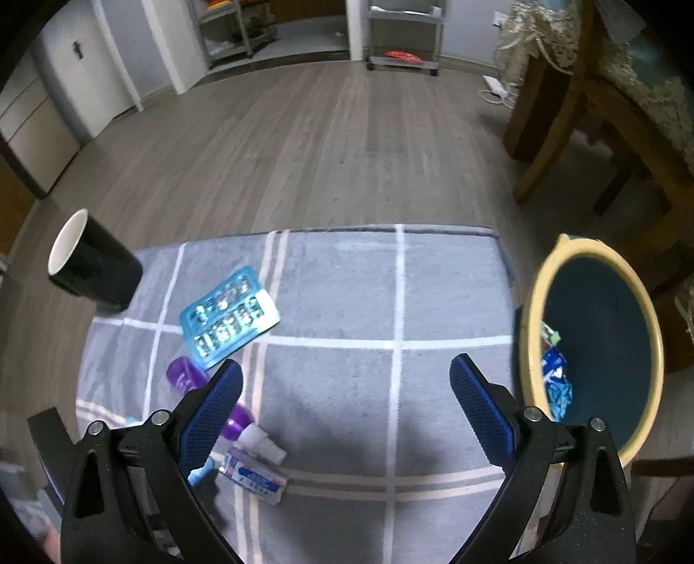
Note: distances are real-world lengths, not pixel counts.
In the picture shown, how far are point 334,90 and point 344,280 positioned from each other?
978 millimetres

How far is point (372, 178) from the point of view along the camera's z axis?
611 mm

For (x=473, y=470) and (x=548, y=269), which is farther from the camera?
(x=548, y=269)

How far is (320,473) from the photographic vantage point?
6.92 inches

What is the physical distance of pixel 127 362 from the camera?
8.48 inches

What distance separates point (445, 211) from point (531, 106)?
1.391ft

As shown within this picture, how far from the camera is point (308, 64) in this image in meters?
1.041

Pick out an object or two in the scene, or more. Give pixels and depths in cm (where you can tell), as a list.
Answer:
- black mug (93, 261)
- yellow-rimmed bin (538, 300): 18.7 cm

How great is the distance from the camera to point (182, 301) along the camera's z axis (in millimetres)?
245

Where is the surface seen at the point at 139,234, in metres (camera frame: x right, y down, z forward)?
(-0.621, -0.156, 0.604)

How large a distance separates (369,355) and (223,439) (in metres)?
0.152

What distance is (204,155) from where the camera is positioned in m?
0.723

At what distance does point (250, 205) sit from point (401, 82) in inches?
33.61

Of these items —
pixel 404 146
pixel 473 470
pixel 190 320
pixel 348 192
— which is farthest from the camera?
pixel 404 146

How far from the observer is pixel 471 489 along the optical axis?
0.156 meters

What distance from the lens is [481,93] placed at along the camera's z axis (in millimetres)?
844

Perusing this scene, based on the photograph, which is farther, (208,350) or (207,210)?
(207,210)

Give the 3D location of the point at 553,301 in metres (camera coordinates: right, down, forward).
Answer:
(0.299, 0.022, 0.303)
